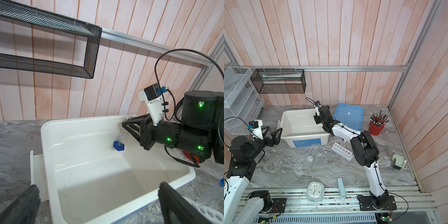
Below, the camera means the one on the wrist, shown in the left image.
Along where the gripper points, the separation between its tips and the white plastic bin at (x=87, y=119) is 10.5 in.
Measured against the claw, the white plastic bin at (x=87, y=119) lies left.
